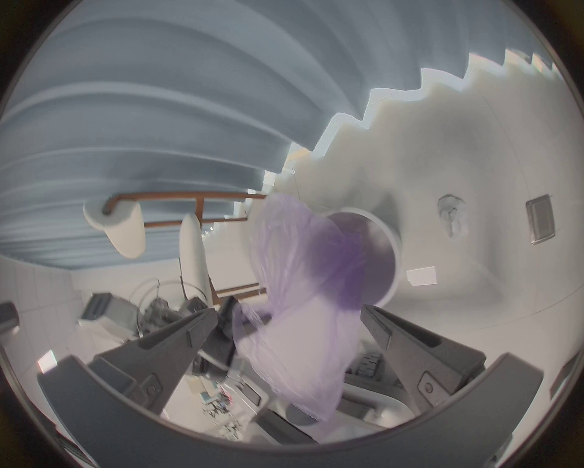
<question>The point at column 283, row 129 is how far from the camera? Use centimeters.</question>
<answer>About 45.3 centimeters</answer>
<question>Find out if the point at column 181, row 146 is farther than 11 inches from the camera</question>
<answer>Yes</answer>
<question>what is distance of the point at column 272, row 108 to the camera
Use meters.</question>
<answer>About 0.384 meters</answer>
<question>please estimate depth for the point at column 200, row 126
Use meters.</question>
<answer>About 0.401 meters</answer>
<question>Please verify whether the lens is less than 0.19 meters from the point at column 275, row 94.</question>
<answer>No</answer>
